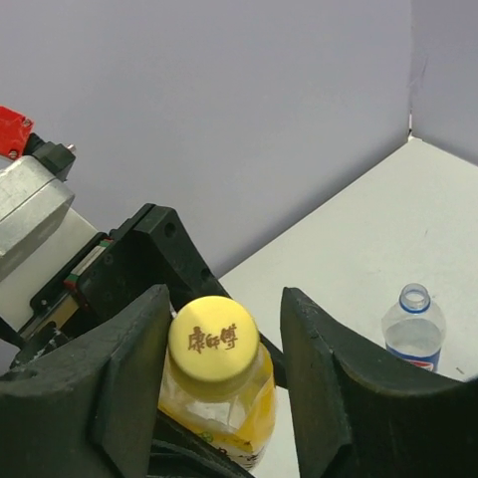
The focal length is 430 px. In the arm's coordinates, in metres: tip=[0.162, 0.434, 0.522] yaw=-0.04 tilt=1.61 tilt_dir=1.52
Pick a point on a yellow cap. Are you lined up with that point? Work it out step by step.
Yellow cap: at (214, 342)
Spot straight below the gripper: below the image
Error right in the image ~ -0.002 m
Error up in the image ~ -0.019 m, ignoring height (the point only appears above the landing spot because of the viewpoint)
Image right, in the arm's axes = (cos(yaw), sin(yaw)) = (cos(-0.04), sin(-0.04)) = (0.999, -0.040)
Image up, in the arm's axes = (-sin(yaw), cos(yaw)) = (0.040, 0.999)
Move = error right * image right + error up * image up = -0.002 * (0.999, -0.040) + (-0.019) * (0.040, 0.999) = (-0.003, -0.019) m
New position = tip + move = (0.162, 0.434) + (-0.003, -0.019) = (0.159, 0.415) m
Length of the move = sqrt((-0.003)**2 + (-0.019)**2) = 0.019 m
Lined up (within 0.02 m)? 0.019 < 0.02, so yes
